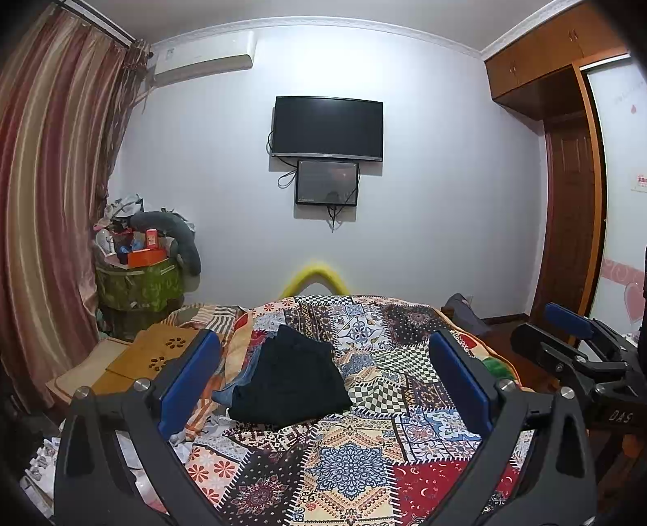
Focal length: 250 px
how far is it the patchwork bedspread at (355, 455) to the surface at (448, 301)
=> 1.80 m
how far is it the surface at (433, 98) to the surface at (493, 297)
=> 1.77 m
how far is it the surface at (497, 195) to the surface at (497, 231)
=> 0.30 m
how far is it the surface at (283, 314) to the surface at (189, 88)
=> 1.82 m
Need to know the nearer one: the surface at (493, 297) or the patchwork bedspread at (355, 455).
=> The patchwork bedspread at (355, 455)
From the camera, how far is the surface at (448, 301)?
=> 1.85 m
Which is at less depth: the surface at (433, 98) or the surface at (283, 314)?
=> The surface at (283, 314)
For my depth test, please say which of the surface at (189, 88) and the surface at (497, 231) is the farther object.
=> The surface at (497, 231)
